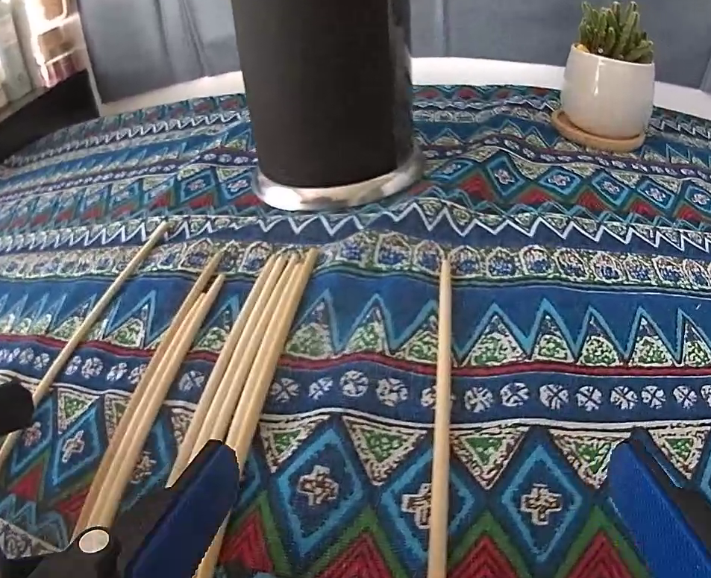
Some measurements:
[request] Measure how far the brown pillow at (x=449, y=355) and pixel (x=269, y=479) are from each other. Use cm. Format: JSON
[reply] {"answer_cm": null}
[request] Distance of the lone chopstick at (x=441, y=476) relative to pixel (x=227, y=47) in cm? Format: JSON
[reply] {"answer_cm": 63}
[request] Do you think pixel (x=516, y=186) or the black cylindrical holder is closer to the camera? Format: JSON
[reply] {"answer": "black cylindrical holder"}
[request] depth of pixel (x=251, y=522)
Use cm. Format: JSON
[reply] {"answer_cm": 13}
[request] whether pixel (x=82, y=203) is farther from the viewer than pixel (x=621, y=330)
Format: JSON
[reply] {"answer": true}
